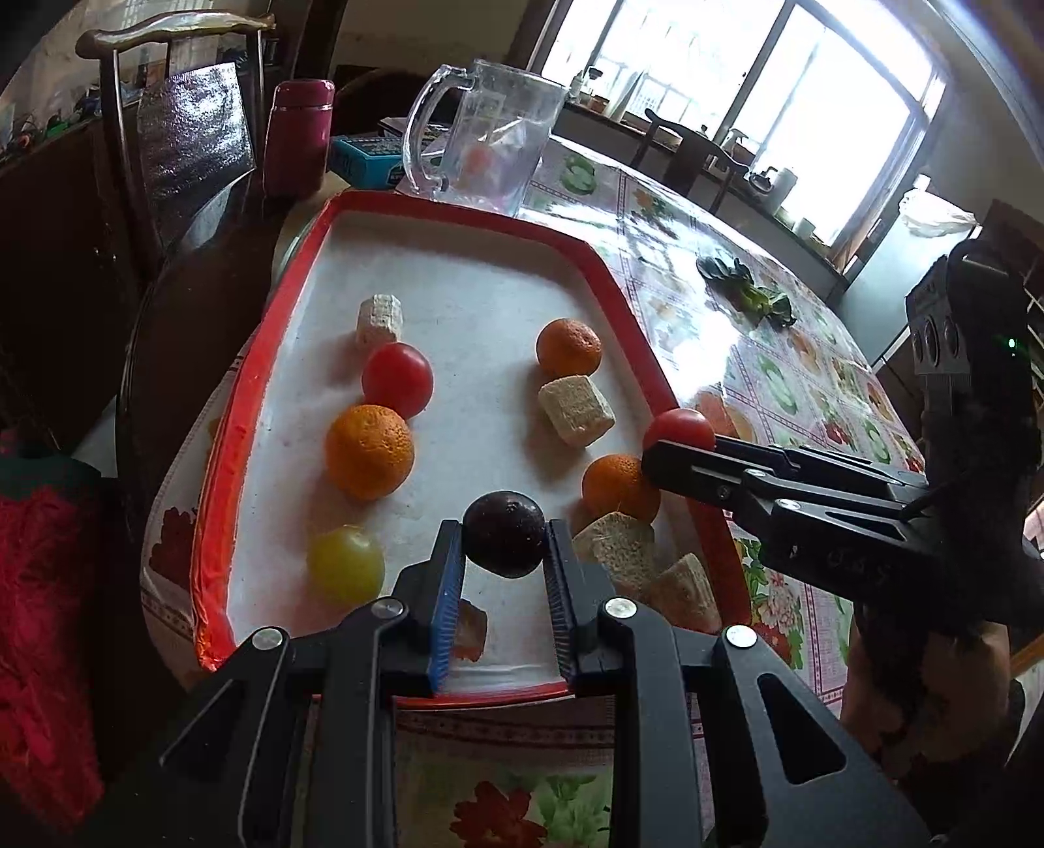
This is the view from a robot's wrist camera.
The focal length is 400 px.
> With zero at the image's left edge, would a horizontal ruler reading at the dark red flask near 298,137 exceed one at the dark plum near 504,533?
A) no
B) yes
A) no
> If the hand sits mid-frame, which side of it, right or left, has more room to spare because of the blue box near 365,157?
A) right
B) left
A) right
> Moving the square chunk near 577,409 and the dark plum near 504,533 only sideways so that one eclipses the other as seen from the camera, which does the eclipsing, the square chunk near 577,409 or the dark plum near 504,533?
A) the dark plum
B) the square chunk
A) the dark plum
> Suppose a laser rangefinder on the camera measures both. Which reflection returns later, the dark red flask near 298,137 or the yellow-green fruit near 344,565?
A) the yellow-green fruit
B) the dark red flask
B) the dark red flask
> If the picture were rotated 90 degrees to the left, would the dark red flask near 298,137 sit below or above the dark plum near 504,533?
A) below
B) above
A) below
